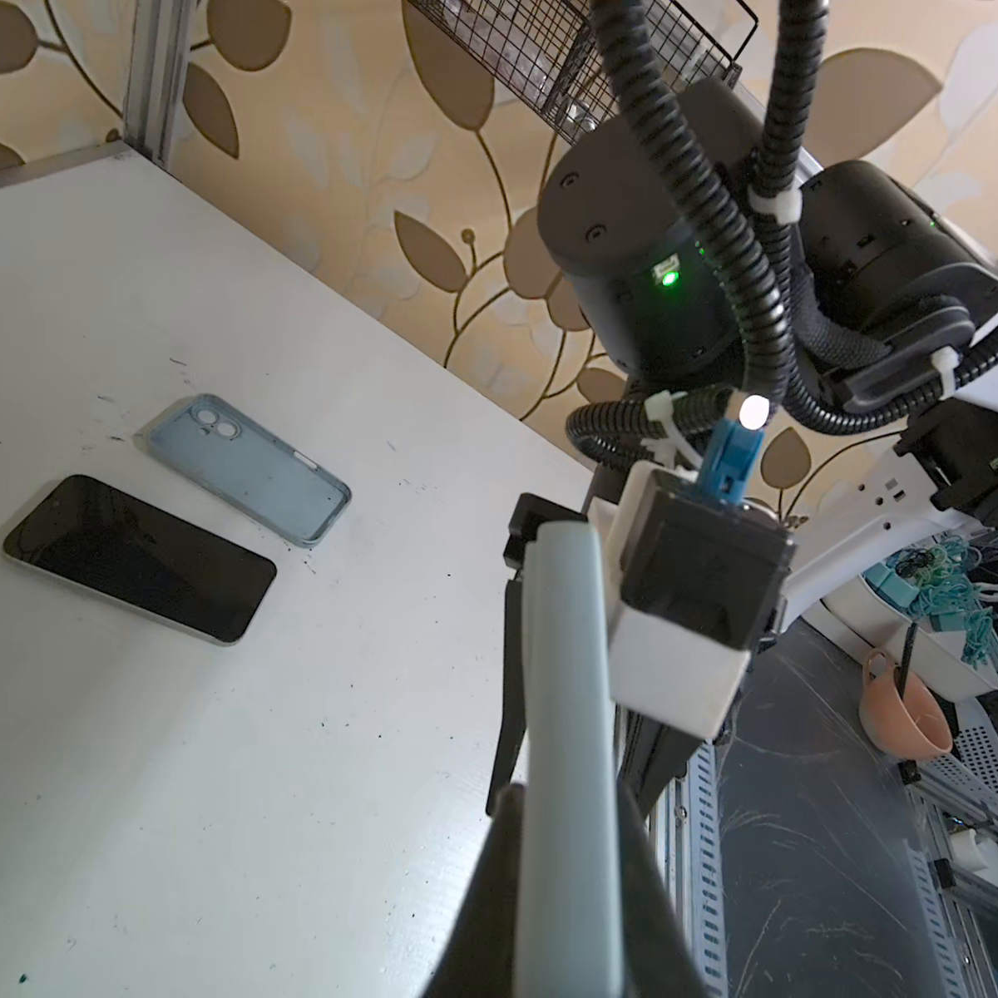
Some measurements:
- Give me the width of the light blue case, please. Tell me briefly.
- Somewhere near 3 inches.
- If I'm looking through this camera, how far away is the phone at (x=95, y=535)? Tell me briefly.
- Close to 15 inches.
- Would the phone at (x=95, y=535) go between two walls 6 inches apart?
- Yes
